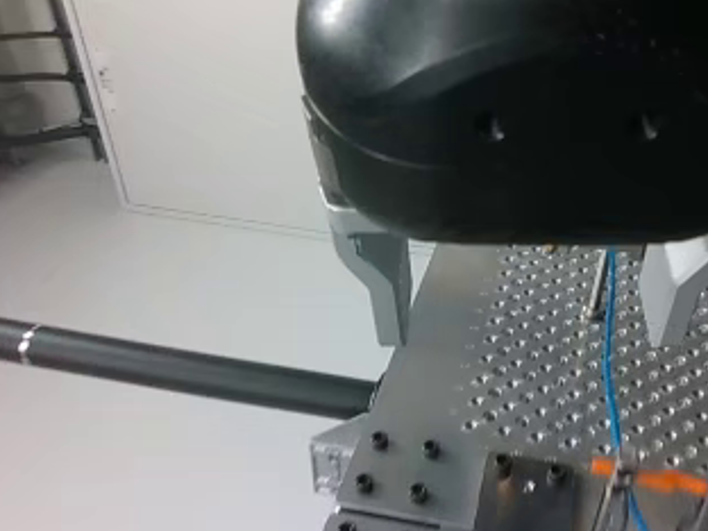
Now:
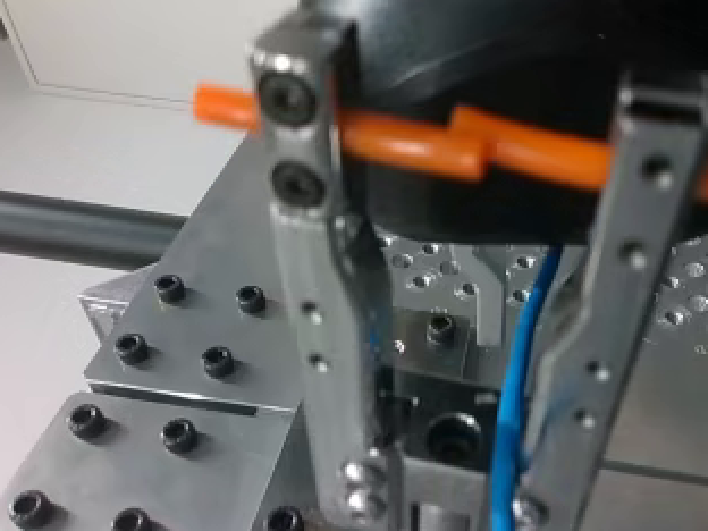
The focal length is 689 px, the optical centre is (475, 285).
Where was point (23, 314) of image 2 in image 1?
[116, 414]
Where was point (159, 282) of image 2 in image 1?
[374, 436]
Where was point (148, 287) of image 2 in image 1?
[366, 439]
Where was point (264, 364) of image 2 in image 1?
[443, 494]
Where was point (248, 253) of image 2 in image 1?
[421, 415]
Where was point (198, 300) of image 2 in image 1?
[398, 449]
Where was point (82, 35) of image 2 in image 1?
[174, 164]
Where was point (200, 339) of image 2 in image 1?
[403, 476]
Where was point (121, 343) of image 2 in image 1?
[359, 479]
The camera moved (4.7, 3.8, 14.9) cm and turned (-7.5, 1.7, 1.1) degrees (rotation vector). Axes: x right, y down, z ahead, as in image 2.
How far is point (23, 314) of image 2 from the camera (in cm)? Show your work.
In image 1: (116, 414)
Lens distortion: small
Without the rotation = (116, 414) rotated by (7.5, -1.7, -1.1) degrees = (97, 331)
Shift in x = 97 - 23 = 74 px
Pixels from centre = 97 - 475 = -378 px
Depth = (focal length × move right - pixels from centre × move ahead) / shift = (689 × 4.7 - (-378) × 14.9) / 74 = (3238.3 - (-5632.2)) / 74 = 8870.5 / 74 = 119.9 cm
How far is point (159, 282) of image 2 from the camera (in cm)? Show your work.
In image 1: (374, 436)
Lens distortion: small
Without the rotation = (374, 436) rotated by (7.5, -1.7, -1.1) degrees = (357, 346)
Shift in x = 357 - 159 = 198 px
Pixels from centre = 357 - 475 = -118 px
Depth = (focal length × move right - pixels from centre × move ahead) / shift = (689 × 4.7 - (-118) × 14.9) / 198 = (3238.3 - (-1758.2)) / 198 = 4996.5 / 198 = 25.2 cm
